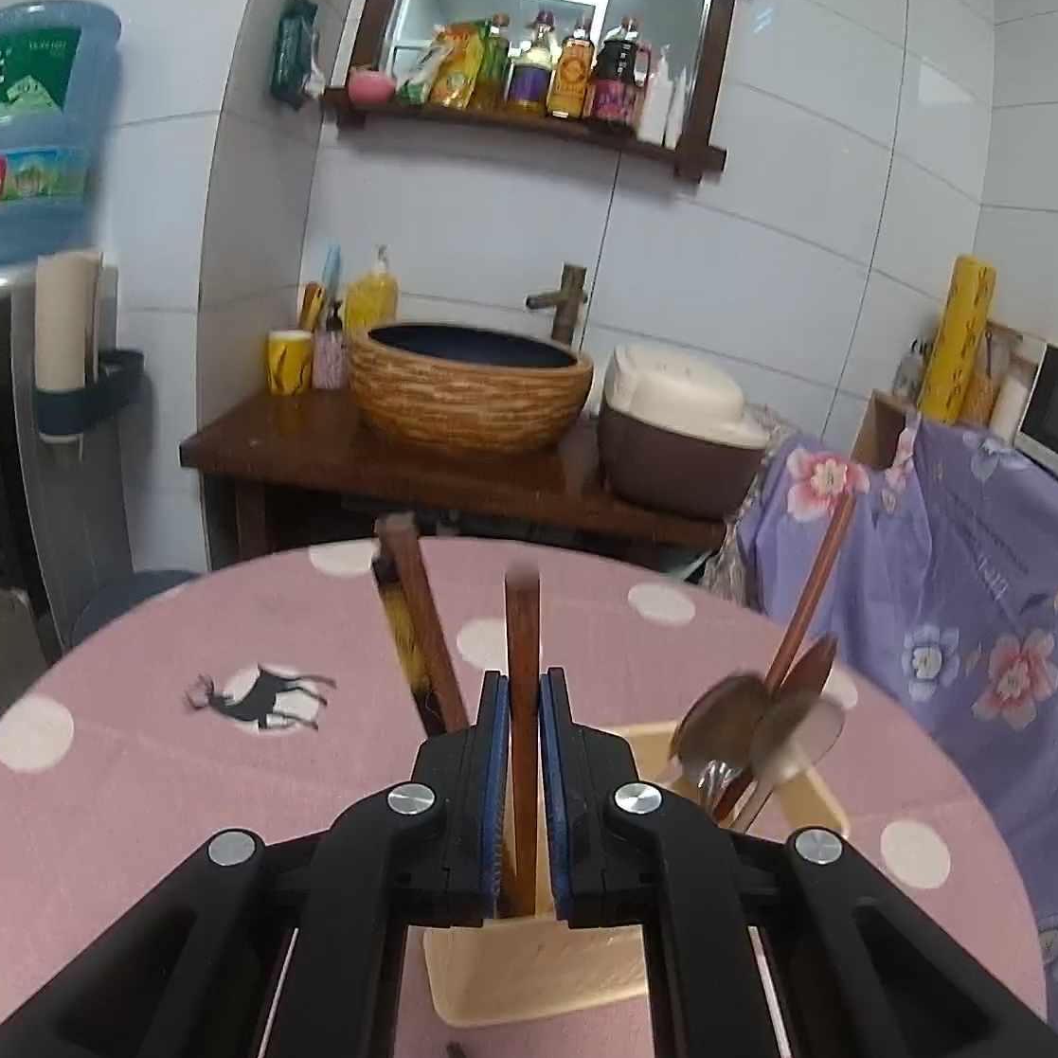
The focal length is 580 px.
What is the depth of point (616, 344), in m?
1.117
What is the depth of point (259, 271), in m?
0.844
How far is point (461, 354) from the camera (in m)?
1.024
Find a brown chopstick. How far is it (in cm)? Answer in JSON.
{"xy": [393, 529], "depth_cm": 15.1}
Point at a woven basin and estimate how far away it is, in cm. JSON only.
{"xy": [430, 384], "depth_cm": 72.7}
